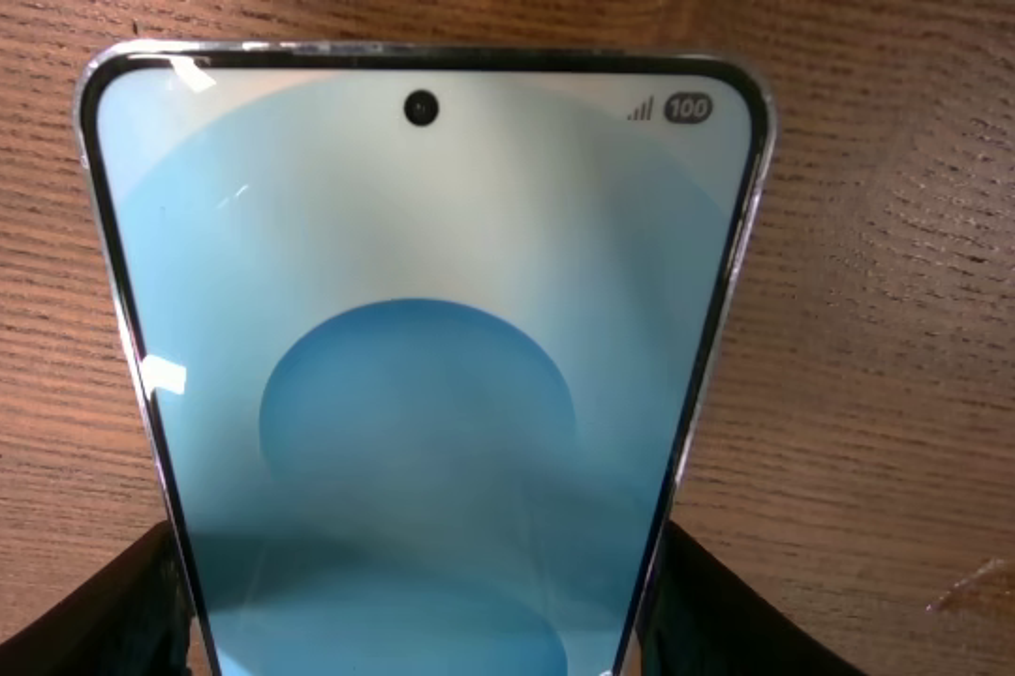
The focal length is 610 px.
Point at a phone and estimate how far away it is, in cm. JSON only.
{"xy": [423, 228], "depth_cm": 6.4}
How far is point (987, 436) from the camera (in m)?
0.11
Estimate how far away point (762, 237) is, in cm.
9.4
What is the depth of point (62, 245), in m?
0.10
